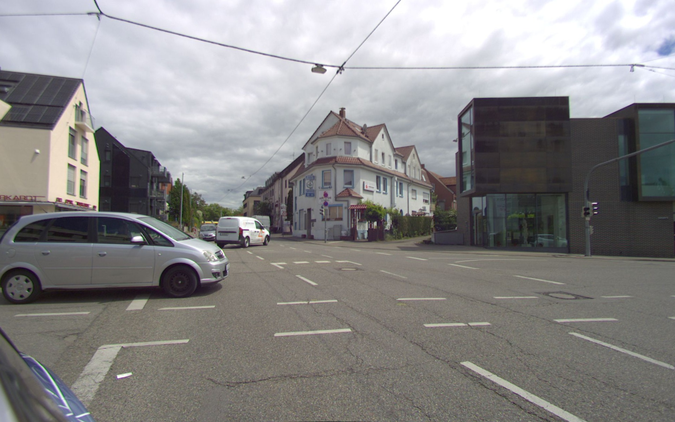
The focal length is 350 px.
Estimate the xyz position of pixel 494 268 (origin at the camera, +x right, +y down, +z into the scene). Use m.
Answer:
(5.17, 1.83, 11.21)

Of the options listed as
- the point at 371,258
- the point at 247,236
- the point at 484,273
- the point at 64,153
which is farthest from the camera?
the point at 64,153

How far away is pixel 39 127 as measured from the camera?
23399 millimetres

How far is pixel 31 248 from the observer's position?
607cm

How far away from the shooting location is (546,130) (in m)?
22.8

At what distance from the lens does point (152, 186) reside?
45.0 metres

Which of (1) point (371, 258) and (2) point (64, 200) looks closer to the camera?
(1) point (371, 258)

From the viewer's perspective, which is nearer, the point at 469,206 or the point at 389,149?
the point at 469,206

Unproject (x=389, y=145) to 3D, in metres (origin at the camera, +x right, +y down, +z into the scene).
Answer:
(6.86, -7.50, 41.86)

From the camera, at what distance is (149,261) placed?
6.39 metres

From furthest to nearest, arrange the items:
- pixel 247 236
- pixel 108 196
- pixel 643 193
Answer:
1. pixel 108 196
2. pixel 643 193
3. pixel 247 236

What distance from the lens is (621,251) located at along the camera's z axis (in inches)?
888

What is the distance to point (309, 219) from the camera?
38.9m

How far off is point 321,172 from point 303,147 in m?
6.39

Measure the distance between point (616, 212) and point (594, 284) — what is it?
61.7ft

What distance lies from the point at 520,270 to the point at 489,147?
47.0ft

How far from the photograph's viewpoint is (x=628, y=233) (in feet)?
74.2

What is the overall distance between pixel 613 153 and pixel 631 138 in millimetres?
1430

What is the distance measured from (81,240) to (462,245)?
26.0 metres

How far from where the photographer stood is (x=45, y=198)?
909 inches

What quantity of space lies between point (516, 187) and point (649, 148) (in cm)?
664

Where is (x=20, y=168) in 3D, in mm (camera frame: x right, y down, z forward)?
(-20235, -2610, 22739)

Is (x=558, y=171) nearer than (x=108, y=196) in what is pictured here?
Yes
